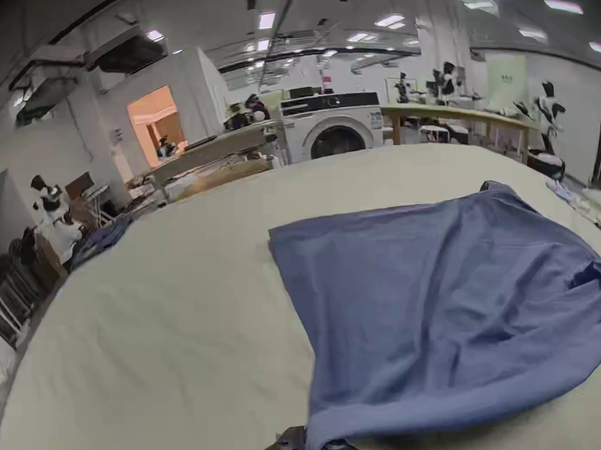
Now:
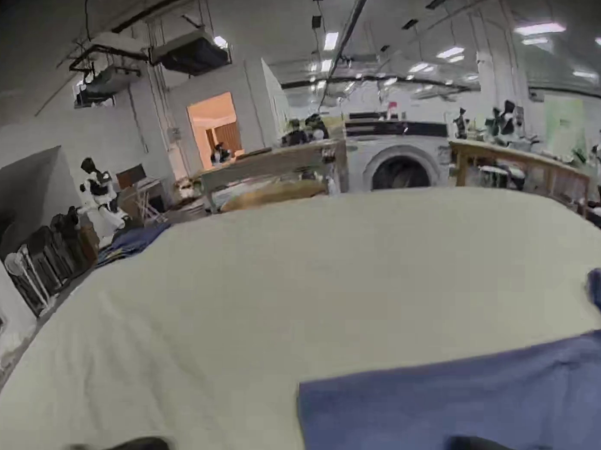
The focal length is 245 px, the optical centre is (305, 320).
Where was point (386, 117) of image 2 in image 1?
[320, 93]
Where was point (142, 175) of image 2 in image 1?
[89, 183]
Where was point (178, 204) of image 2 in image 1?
[129, 206]
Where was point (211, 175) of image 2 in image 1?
[161, 170]
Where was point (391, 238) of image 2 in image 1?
[321, 193]
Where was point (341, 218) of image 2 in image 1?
[282, 186]
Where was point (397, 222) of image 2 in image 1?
[328, 182]
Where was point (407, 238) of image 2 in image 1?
[334, 191]
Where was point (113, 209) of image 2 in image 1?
[68, 221]
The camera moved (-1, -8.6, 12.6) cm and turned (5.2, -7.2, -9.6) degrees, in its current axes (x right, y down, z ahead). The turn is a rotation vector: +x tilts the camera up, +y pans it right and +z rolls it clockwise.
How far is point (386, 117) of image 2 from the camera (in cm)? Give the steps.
Match in image 1: (320, 93)
Lens distortion: too large to triangulate
Depth by eye ≈ 91.3 cm
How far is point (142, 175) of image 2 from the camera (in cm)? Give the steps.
Match in image 1: (89, 183)
Lens distortion: too large to triangulate
Depth by eye ≈ 379.7 cm
